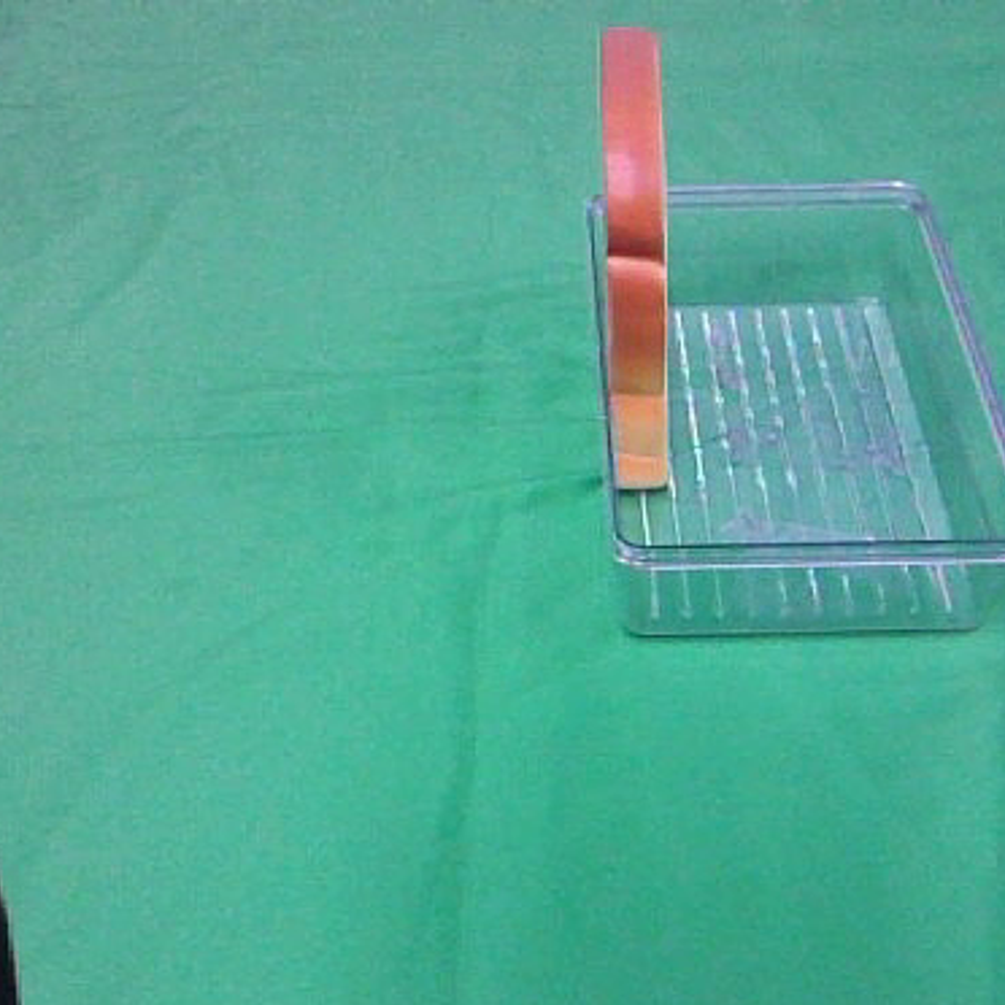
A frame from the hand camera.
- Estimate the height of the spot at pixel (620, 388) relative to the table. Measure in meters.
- 0.050 m
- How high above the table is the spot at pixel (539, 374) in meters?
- 0.000 m
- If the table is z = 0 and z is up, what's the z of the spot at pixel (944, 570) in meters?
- 0.026 m
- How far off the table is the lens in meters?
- 0.358 m
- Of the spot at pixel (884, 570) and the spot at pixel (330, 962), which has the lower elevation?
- The spot at pixel (330, 962)
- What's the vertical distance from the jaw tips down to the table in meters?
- 0.244 m
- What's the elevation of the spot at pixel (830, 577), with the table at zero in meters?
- 0.025 m
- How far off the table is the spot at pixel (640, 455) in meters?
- 0.020 m
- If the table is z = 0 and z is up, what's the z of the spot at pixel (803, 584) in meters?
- 0.023 m
